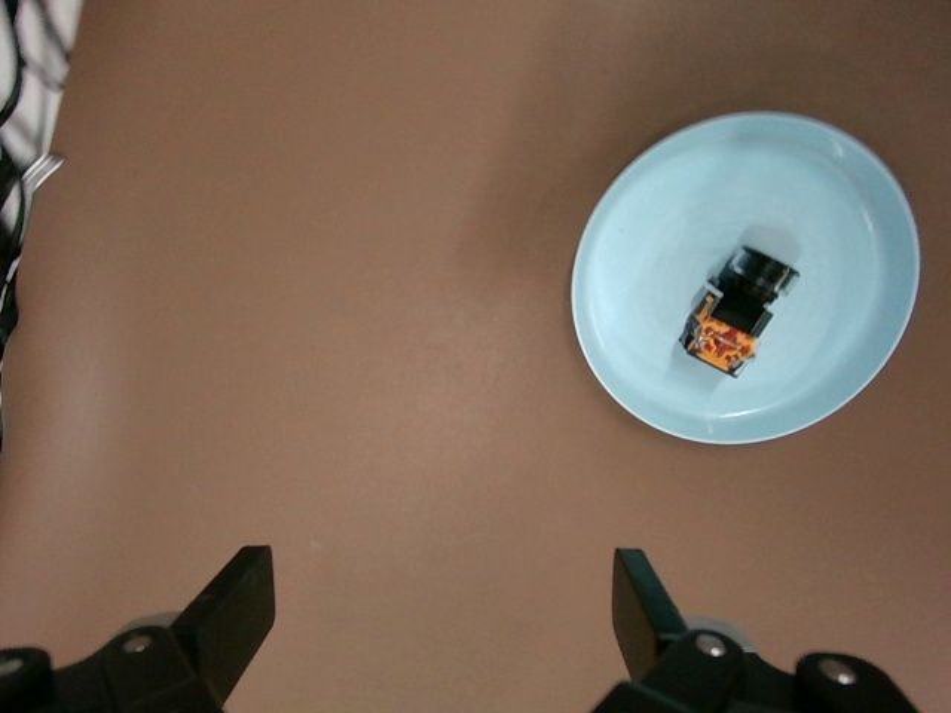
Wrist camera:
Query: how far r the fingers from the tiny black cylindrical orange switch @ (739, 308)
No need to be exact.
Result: 23 centimetres
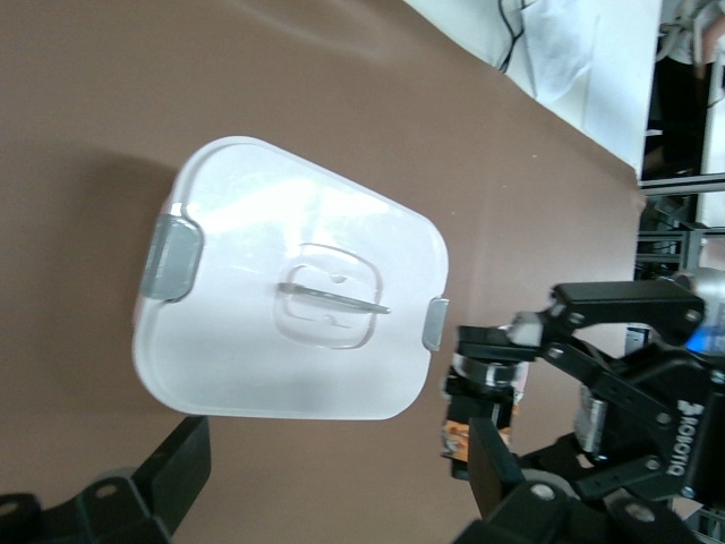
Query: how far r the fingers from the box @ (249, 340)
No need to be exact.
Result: 23 centimetres
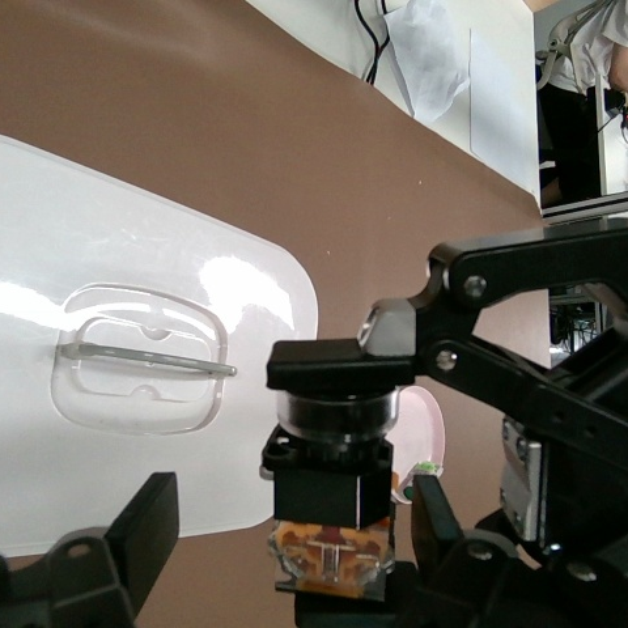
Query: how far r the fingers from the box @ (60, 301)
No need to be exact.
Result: 21 centimetres
